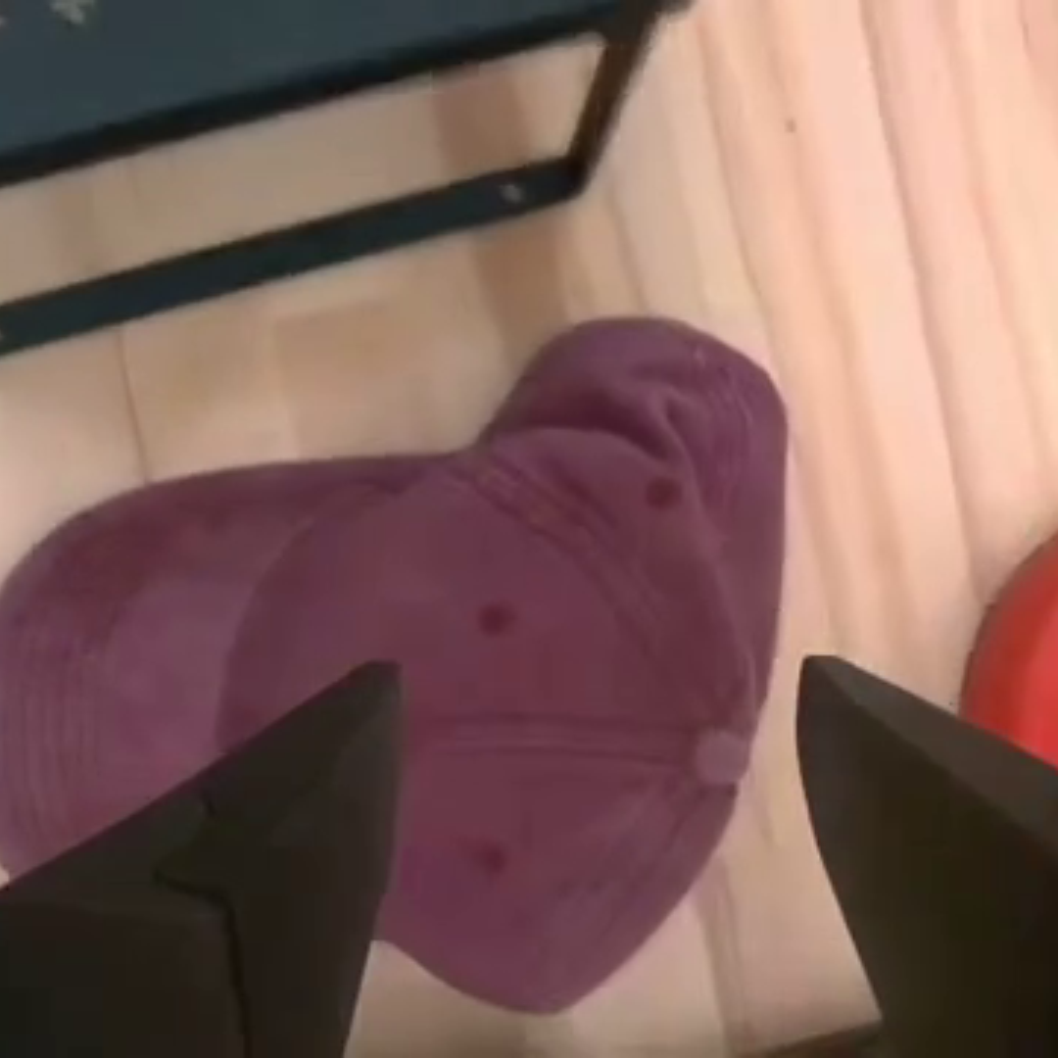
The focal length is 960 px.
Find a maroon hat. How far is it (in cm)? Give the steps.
Location: (542, 562)
Edges: (72, 523), (756, 709)
Size in pixels = sqrt((756 - 72)^2 + (709 - 523)^2) = 709 px
Actual size: about 20.7 cm
Depth = focal length * actual size / size in pixels = 960 * 20.7 / 709 = 28.0 cm
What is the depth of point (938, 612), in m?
0.316
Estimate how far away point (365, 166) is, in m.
0.302
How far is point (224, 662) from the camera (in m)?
0.261
